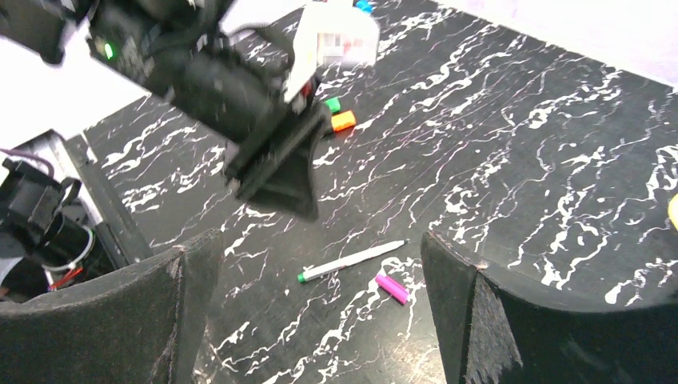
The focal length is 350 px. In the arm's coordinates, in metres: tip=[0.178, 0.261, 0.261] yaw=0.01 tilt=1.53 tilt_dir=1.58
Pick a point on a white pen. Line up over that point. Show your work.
White pen: pixel (380, 250)
Where the gripper would land: (365, 363)
Error right in the picture ≈ 0.025 m
Error up in the picture ≈ 0.121 m
Picture right, in the arm's axes = (cos(yaw), sin(yaw)) = (cos(0.01), sin(0.01)) = (1.000, 0.010)
Picture up, in the arm's axes = (-sin(yaw), cos(yaw)) = (-0.010, 1.000)
Move = error right * picture right + error up * picture up = 0.025 * (1.000, 0.010) + 0.121 * (-0.010, 1.000) = (0.024, 0.121) m
New position = tip + move = (0.178, 0.261) + (0.024, 0.121) = (0.202, 0.382) m
Distance to move = sqrt(0.024^2 + 0.121^2) = 0.123 m
Lined up to begin with (within 0.02 m)? 0.123 >= 0.02, so no
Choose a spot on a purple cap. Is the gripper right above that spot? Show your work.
Purple cap: pixel (387, 283)
Where the gripper would land: (365, 363)
Error right in the picture ≈ 0.029 m
Error up in the picture ≈ 0.078 m
Picture right, in the arm's axes = (cos(yaw), sin(yaw)) = (cos(0.01), sin(0.01)) = (1.000, 0.010)
Picture up, in the arm's axes = (-sin(yaw), cos(yaw)) = (-0.010, 1.000)
Move = error right * picture right + error up * picture up = 0.029 * (1.000, 0.010) + 0.078 * (-0.010, 1.000) = (0.028, 0.078) m
New position = tip + move = (0.178, 0.261) + (0.028, 0.078) = (0.206, 0.339) m
Distance to move = sqrt(0.028^2 + 0.078^2) = 0.083 m
Lined up (within 0.02 m)? 0.083 >= 0.02, so no
